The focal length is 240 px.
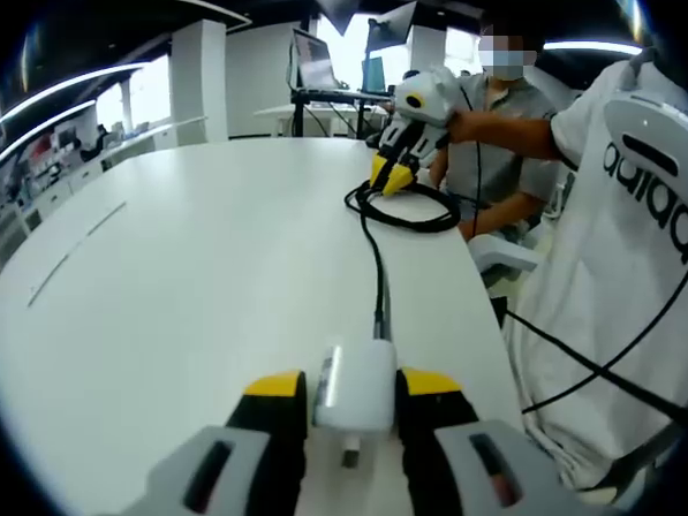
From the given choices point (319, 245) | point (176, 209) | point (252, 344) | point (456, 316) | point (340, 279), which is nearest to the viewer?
point (252, 344)

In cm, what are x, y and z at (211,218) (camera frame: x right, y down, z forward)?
(-16.7, -5.0, 27.0)

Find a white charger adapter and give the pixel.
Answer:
(355, 374)

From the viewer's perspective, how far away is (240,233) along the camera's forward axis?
24.6cm

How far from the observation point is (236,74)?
3.636 m

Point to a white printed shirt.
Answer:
[630,249]

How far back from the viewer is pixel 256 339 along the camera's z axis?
149 mm

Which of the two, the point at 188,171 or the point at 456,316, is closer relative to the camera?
the point at 456,316

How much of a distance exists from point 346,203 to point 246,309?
186 millimetres

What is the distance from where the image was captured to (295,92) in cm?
70.2

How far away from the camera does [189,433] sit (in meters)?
0.089

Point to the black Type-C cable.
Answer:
(377, 260)

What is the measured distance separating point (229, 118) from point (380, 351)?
575.7 centimetres

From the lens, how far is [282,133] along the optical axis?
2004 millimetres

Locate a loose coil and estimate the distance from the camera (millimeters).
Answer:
[407, 211], 301 millimeters

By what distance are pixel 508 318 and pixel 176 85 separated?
5077 mm

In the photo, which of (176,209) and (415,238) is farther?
(176,209)

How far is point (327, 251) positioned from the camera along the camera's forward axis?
0.226 meters

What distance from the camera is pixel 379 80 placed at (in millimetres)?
1172

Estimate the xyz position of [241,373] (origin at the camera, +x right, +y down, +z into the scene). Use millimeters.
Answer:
(-63, 71, 127)

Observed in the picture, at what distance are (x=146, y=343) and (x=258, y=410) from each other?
13.2 cm
